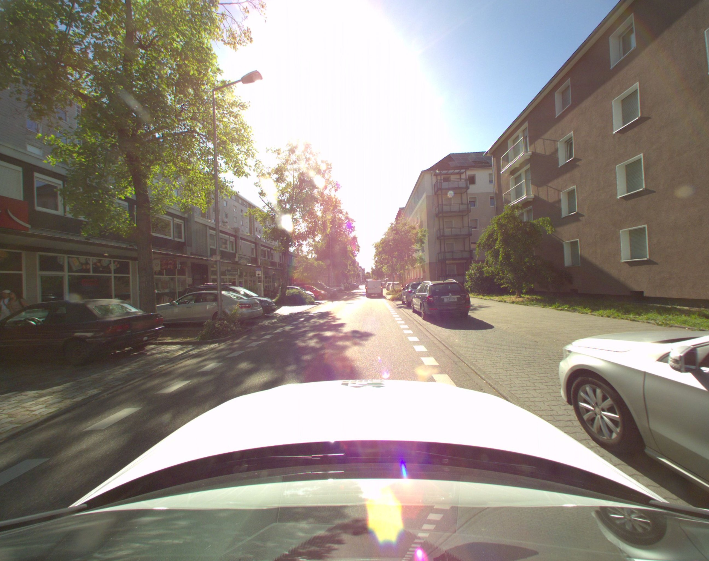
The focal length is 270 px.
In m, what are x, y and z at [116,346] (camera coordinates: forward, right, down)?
(5.96, -5.45, 1.50)

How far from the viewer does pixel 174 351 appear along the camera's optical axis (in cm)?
707

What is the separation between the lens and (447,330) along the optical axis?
791 centimetres

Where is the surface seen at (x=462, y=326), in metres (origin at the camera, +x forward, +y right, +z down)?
(8.45, 3.27, 1.48)

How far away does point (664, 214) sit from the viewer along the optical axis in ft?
32.0

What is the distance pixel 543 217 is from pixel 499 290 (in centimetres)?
650

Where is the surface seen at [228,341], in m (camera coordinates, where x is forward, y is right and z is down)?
(8.18, -4.05, 1.89)

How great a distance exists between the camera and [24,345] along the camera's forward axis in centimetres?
584

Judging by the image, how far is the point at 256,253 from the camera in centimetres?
3214

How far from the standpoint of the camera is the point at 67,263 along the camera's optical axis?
12.1 m

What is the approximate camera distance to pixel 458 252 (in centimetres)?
3155

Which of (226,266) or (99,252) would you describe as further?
(226,266)

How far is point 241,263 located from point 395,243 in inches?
586

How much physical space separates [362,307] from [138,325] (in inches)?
455

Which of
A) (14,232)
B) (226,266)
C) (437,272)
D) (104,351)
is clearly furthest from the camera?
(437,272)

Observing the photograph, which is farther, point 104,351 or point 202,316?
point 202,316

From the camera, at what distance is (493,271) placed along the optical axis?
16.5 meters

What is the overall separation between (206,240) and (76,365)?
62.1ft

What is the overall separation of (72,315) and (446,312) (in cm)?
1025

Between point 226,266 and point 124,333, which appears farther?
point 226,266

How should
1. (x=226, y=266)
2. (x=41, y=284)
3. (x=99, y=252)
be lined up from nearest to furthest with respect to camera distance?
(x=41, y=284) → (x=99, y=252) → (x=226, y=266)

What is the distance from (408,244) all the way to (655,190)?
543 inches

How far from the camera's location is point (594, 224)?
41.9 feet
